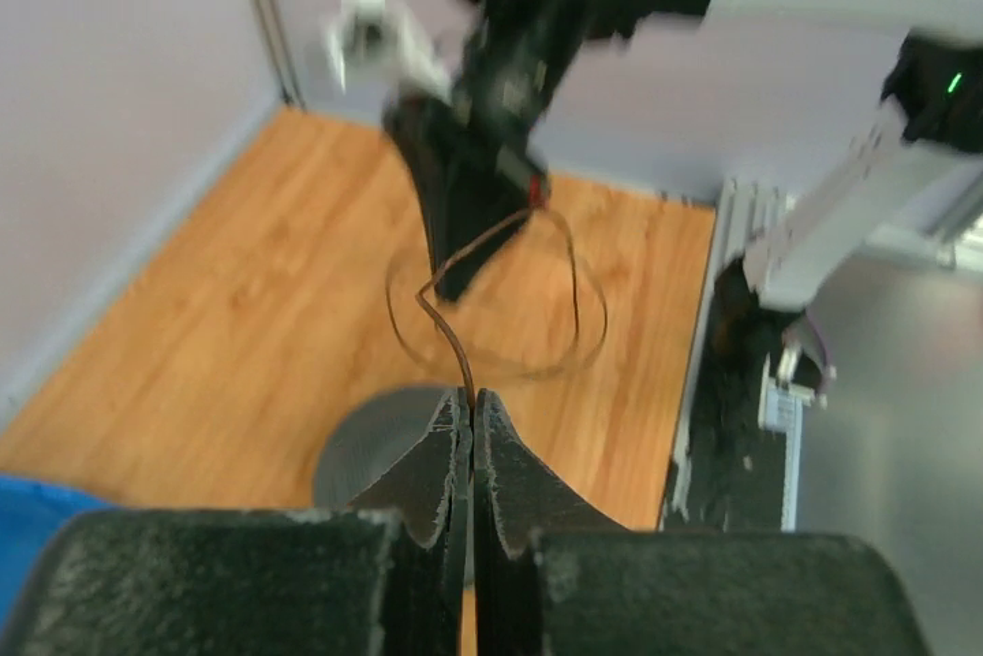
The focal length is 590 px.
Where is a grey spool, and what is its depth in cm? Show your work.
Position in the image: (380, 429)
Edges: (313, 493), (428, 386)
Span in pixels = sqrt((428 - 313)**2 + (493 - 386)**2) = 157 px
Physical span ~ 15.0 cm
Depth = focal length * physical span / span in pixels = 590 * 15.0 / 157 = 56.4 cm
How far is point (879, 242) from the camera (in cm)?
80.0
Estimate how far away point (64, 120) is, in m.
0.650
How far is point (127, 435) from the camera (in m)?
0.646
